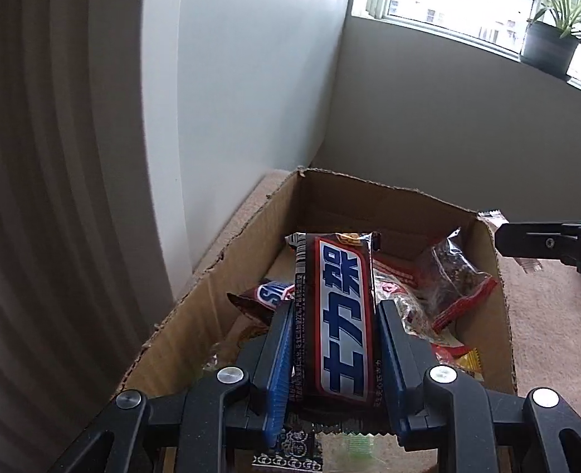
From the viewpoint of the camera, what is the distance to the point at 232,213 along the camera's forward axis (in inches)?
13.53

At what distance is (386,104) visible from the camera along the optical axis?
713 mm

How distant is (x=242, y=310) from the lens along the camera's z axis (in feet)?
0.58

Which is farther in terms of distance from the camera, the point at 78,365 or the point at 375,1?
the point at 375,1

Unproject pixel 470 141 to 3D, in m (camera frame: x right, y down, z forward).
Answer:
(0.415, -0.221, 0.696)

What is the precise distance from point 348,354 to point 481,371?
120 mm

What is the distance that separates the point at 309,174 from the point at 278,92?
0.16m

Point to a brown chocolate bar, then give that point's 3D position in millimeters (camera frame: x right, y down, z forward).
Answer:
(340, 313), at (16, 25, 109)

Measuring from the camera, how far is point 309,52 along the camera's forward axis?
1.512ft

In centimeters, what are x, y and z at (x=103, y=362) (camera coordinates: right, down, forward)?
(-22.0, 14.5, 33.7)

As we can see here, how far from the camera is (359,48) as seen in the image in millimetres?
660

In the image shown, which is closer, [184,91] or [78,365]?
[184,91]

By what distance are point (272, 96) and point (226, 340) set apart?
275mm

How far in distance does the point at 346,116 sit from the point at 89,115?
681 mm

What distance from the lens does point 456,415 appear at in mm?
60

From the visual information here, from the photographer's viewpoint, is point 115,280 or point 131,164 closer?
point 131,164

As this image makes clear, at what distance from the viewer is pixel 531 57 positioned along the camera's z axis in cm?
57.1

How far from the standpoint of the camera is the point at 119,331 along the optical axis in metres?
0.31
